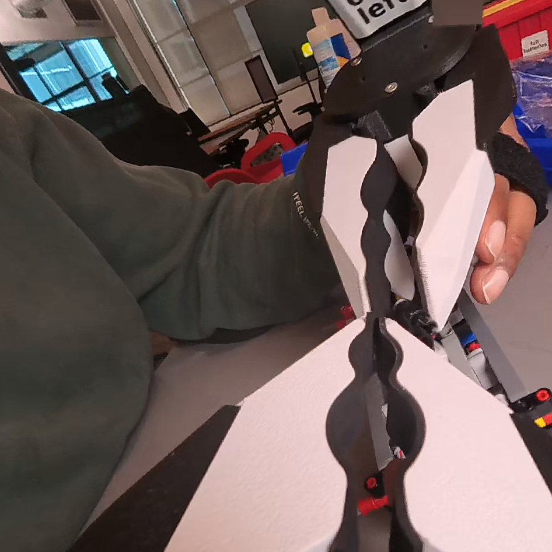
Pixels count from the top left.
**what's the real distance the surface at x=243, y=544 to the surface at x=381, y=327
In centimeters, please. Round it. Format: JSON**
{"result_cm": 7}

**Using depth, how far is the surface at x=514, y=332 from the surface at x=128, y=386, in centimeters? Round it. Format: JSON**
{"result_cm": 31}

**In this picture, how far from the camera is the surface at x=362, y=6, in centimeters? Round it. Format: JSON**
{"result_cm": 23}

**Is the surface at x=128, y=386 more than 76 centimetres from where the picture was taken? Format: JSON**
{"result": false}

